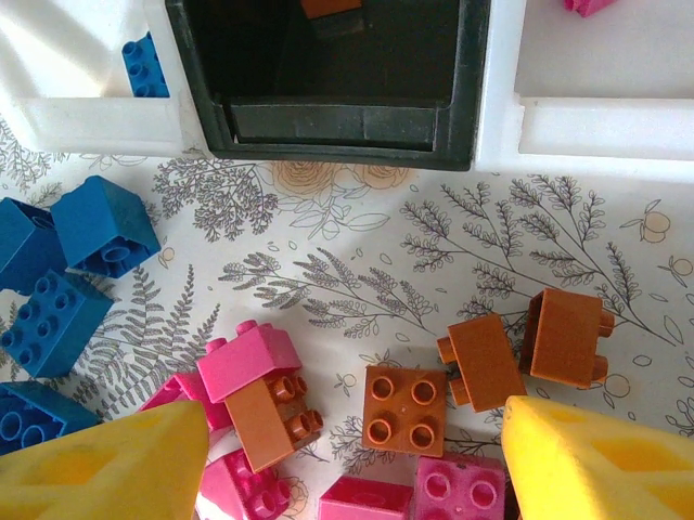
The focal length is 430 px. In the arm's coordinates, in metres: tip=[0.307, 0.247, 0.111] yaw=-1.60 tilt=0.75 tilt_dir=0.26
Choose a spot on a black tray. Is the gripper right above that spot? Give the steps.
Black tray: pixel (336, 119)
Spot straight below the gripper: (403, 402)
Error right in the picture ≈ -0.019 m
Error up in the picture ≈ 0.113 m
Picture right, in the arm's axes = (cos(yaw), sin(yaw)) = (cos(-1.60), sin(-1.60)) = (-0.029, -1.000)
Picture up, in the arm's axes = (-sin(yaw), cos(yaw)) = (1.000, -0.029)
Move = error right · picture right + error up · picture up = -0.019 · (-0.029, -1.000) + 0.113 · (1.000, -0.029) = (0.114, 0.016) m
Goal = tip + move = (0.307, 0.247) + (0.114, 0.016) = (0.421, 0.263) m
Distance to move = √(0.114² + 0.016²) = 0.115 m
Lined up (within 0.02 m)? 0.115 ≥ 0.02, so no
